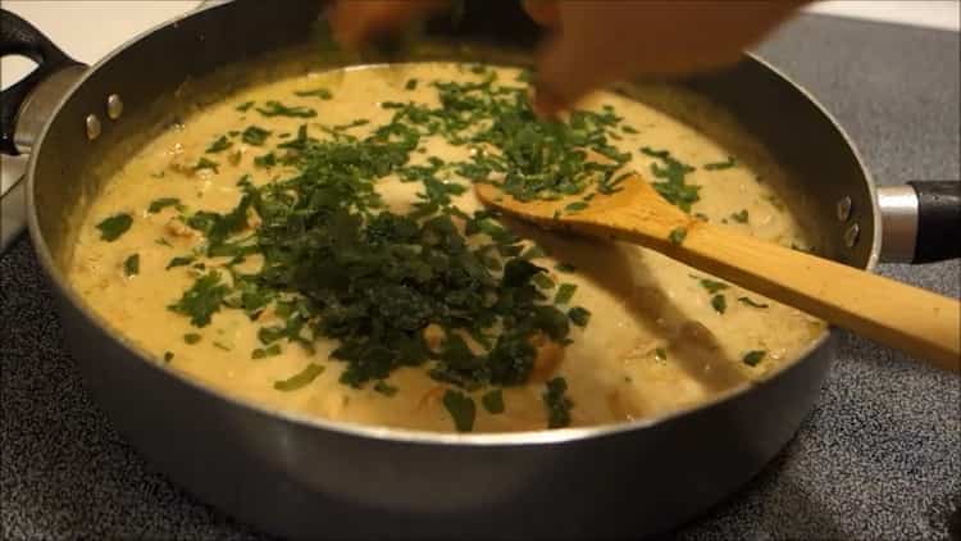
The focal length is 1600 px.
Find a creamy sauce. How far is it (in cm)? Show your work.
Pixel: (613, 280)
Edge pixels: (80, 233), (823, 326)
Size in pixels = √((823 - 80)² + (326 - 233)²) = 749 px
True size ≈ 25.4 cm
Distance = focal length · true size / size in pixels = 1600 · 25.4 / 749 = 54.3 cm
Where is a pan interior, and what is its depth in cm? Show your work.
Pixel: (317, 71)
Edge pixels: (86, 173), (816, 244)
Size in pixels = √((816 - 86)² + (244 - 173)²) = 733 px
True size ≈ 28.2 cm
Distance = focal length · true size / size in pixels = 1600 · 28.2 / 733 = 61.6 cm
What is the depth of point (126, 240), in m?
0.558
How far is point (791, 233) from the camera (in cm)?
59.4
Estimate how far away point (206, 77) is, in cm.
62.4
